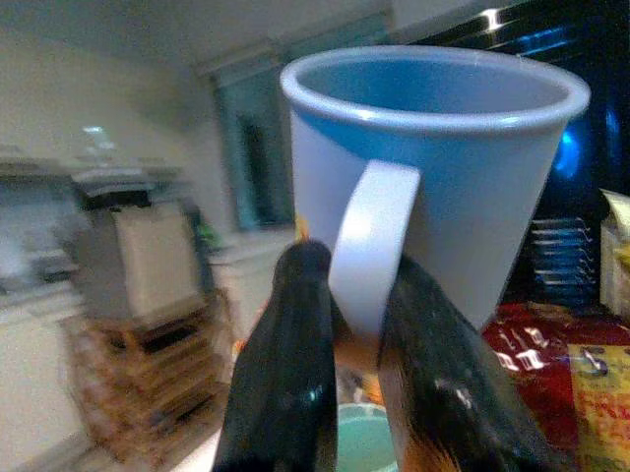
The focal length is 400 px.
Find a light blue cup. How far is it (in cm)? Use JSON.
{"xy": [473, 120], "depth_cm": 8.3}
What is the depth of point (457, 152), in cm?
8.5
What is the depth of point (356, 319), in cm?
7.6
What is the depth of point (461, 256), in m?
0.11
